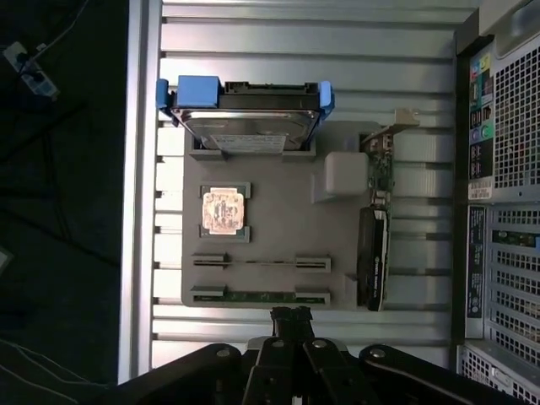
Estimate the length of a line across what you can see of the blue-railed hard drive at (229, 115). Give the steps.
Physical span ≈ 11.3 cm
Edge pixels: (163, 112), (323, 120)
Span in the image = √((323 - 163)² + (120 - 112)²) = 160 px
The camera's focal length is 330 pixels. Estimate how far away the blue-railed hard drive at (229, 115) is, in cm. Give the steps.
Depth = focal length × physical span / span in the image = 330 × 11.3 / 160 = 23.3 cm
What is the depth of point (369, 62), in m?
0.374
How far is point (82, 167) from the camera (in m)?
1.210
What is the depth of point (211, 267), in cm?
34.4
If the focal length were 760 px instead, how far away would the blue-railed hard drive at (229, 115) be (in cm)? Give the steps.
Depth = focal length × physical span / span in the image = 760 × 11.3 / 160 = 53.7 cm
